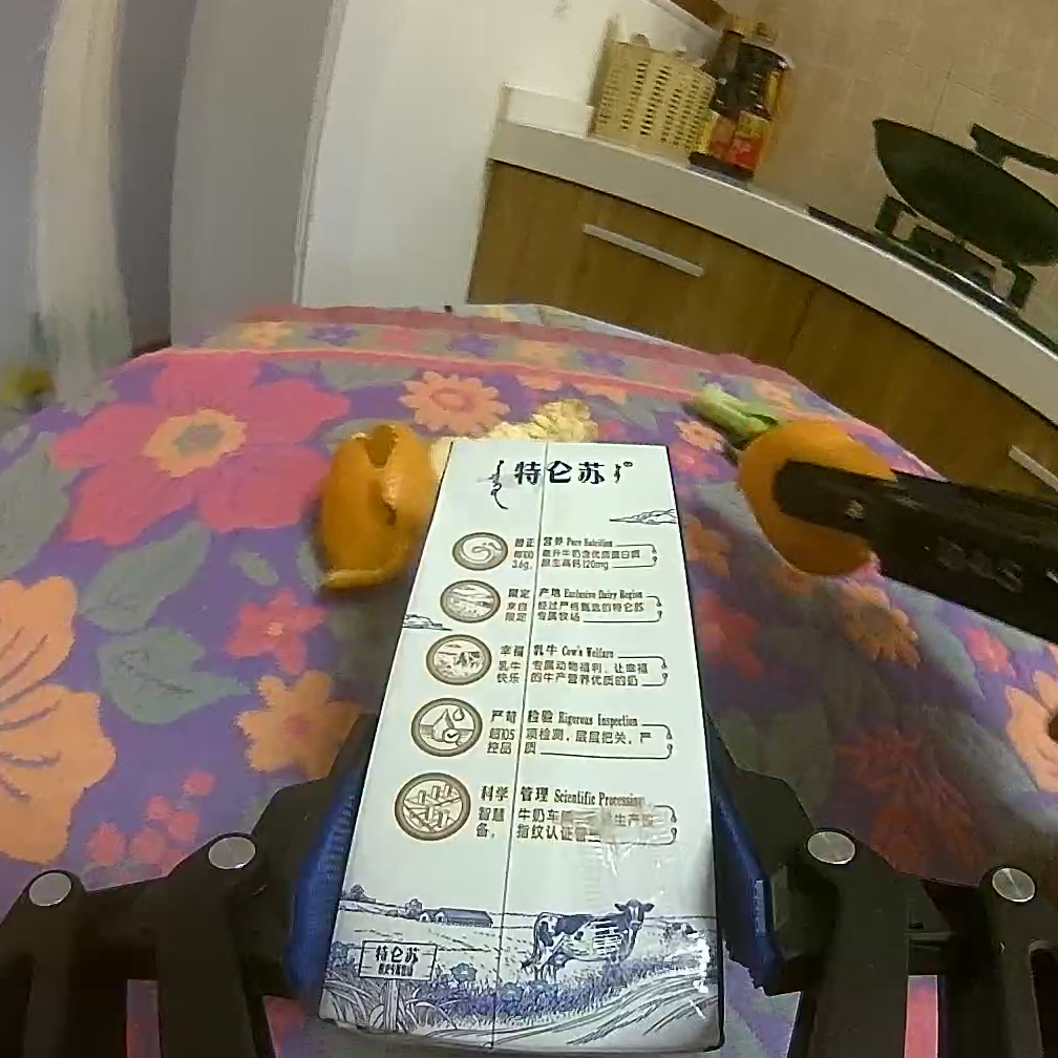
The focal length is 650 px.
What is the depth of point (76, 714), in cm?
13.6
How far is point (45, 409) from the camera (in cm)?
22.7
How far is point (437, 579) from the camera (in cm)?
12.5
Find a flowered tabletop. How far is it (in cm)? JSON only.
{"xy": [11, 711], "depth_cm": 12.9}
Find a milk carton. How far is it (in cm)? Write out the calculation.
Location: (536, 711)
Edges: (375, 742), (706, 752)
Size in pixels = √((706 − 375)² + (752 − 742)²) = 331 px
Actual size ≈ 5.3 cm
Distance from the camera = focal length × actual size ÷ size in pixels = 650 × 5.3 ÷ 331 = 10.4 cm
